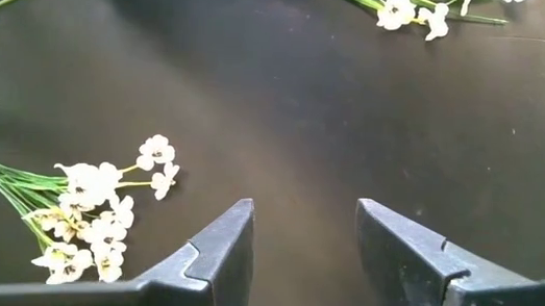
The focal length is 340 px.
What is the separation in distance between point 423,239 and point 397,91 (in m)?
0.259

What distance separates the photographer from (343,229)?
0.923 ft

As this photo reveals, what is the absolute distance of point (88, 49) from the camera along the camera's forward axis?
425 millimetres

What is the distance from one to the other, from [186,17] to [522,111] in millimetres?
359

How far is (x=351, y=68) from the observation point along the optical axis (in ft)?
1.074

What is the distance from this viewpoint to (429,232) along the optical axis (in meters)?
0.080

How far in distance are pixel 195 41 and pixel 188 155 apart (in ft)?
0.454

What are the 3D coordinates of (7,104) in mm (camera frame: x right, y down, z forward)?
(-331, -61, 427)

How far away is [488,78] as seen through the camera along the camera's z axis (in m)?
0.291

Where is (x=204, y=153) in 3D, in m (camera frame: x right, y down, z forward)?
(-0.067, 0.001, 0.336)

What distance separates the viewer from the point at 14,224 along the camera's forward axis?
36.4 cm

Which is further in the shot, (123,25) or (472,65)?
(123,25)

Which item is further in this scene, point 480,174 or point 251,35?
point 251,35

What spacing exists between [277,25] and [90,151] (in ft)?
0.804

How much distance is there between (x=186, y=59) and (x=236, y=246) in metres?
0.344

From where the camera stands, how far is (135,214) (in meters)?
0.331

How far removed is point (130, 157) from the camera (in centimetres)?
35.5

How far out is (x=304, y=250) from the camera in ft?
0.931

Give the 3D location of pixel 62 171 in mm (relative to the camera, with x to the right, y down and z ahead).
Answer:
(-229, 20, 371)

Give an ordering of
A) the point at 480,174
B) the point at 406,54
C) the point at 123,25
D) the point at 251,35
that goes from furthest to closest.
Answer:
the point at 123,25
the point at 251,35
the point at 406,54
the point at 480,174

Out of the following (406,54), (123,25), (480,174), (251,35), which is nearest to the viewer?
(480,174)

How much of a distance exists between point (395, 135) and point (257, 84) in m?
0.144

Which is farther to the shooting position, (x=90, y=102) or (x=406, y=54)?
(x=90, y=102)
